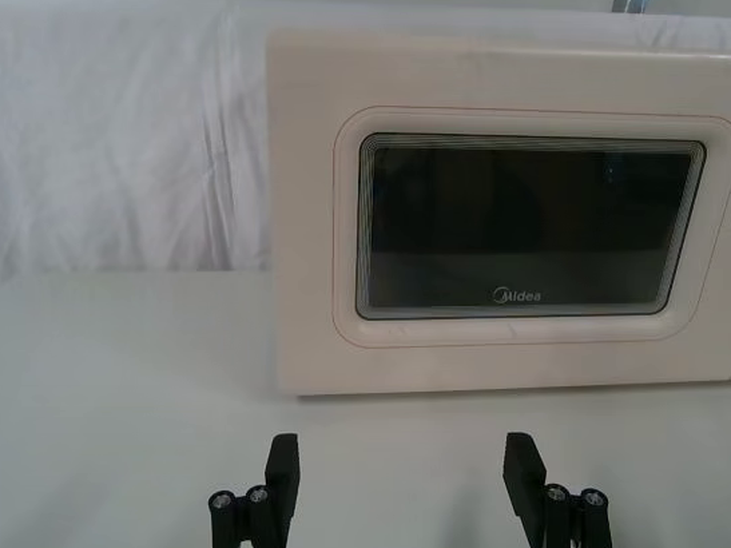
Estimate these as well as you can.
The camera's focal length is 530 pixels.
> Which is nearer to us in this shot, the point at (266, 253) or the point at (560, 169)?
The point at (560, 169)
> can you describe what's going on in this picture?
a pale midea microwave sits on a smooth white surface, with a wrinkled white cloth hanging behind it. two black gripper fingers reach in from the bottom, spread apart and holding nothing.
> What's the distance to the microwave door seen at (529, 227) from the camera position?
35.1 centimetres
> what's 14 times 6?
it's 84
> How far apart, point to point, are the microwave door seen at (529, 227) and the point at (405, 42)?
14.4 centimetres
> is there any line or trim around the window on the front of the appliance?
yes, a thin reddish line with rounded corners runs around the window.
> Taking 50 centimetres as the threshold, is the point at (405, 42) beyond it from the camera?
No
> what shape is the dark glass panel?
a rectangle with rounded corners
